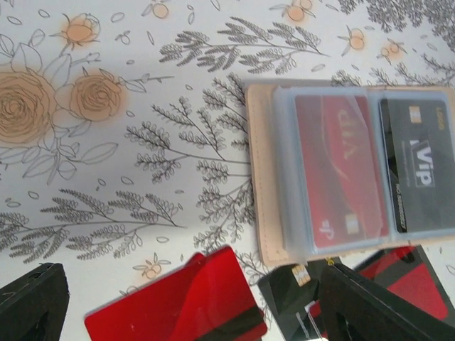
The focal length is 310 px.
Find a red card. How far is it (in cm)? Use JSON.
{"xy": [197, 305], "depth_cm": 16.5}
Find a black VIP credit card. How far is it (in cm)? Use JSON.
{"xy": [423, 175], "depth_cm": 19.6}
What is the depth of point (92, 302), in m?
0.156
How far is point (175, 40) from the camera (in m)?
0.181
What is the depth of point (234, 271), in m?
0.171
